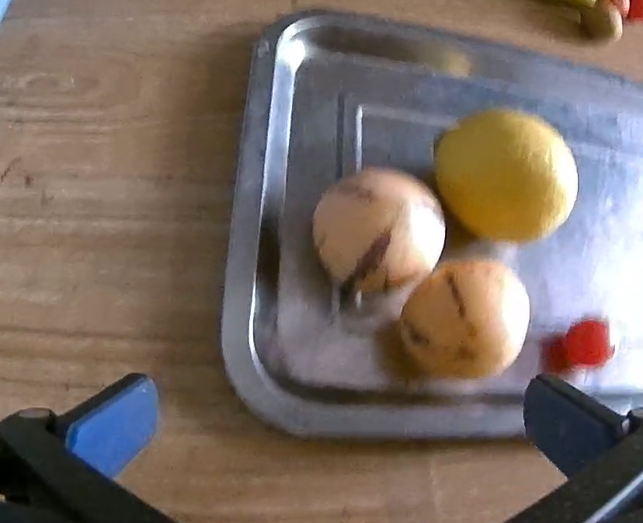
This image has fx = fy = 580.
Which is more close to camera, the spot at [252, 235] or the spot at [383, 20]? The spot at [252, 235] is the nearer one.
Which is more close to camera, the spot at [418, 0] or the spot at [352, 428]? The spot at [352, 428] is the nearer one.
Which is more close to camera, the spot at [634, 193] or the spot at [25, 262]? The spot at [25, 262] is the nearer one.
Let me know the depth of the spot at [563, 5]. Maybe 0.34 m.
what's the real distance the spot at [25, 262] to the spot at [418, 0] Roughly 0.26 m.
